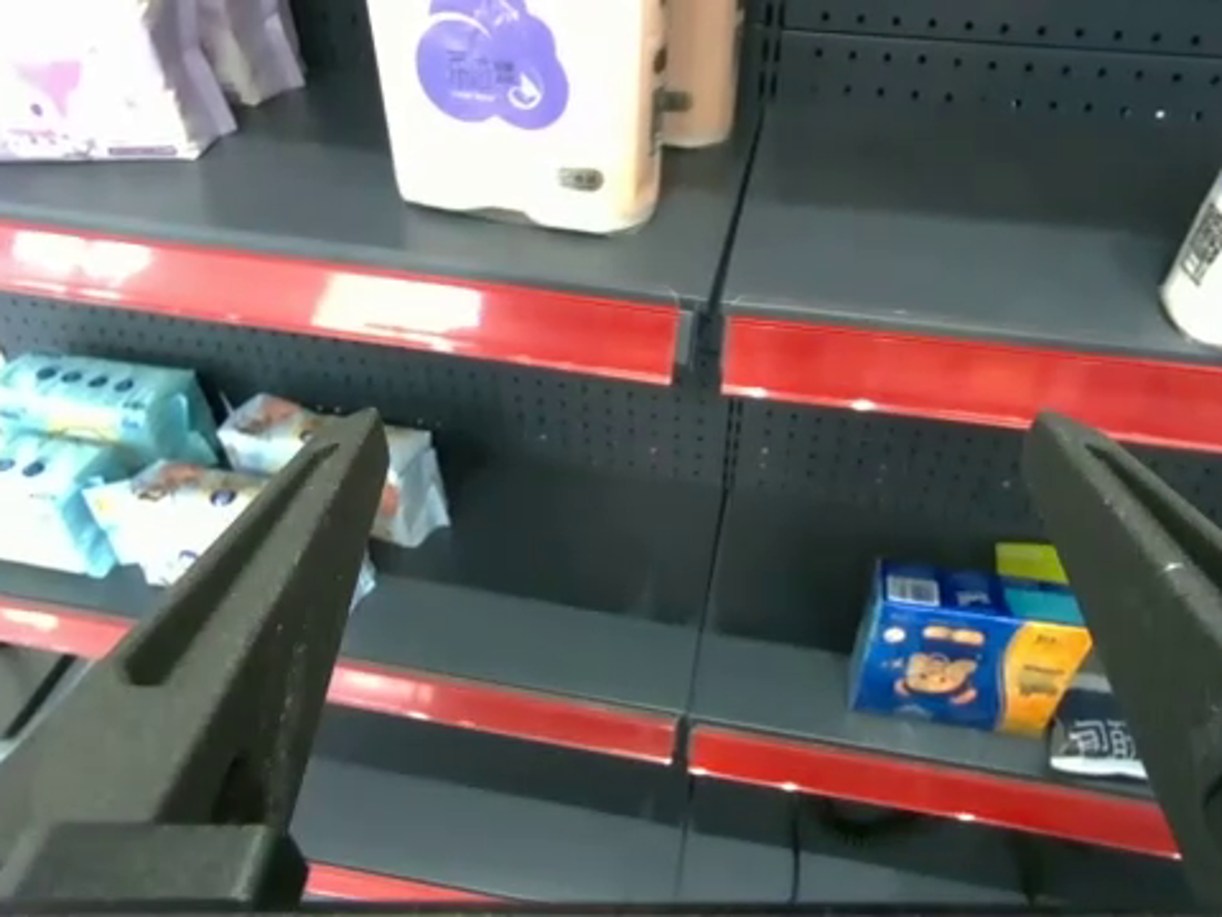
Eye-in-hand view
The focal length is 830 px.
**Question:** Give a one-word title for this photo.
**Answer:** Shelves

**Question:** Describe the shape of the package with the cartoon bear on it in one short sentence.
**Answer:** It is a rectangular block.

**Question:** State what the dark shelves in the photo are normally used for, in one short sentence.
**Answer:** They are normally used to hold and display products.

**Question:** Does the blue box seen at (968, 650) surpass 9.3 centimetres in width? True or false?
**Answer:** true

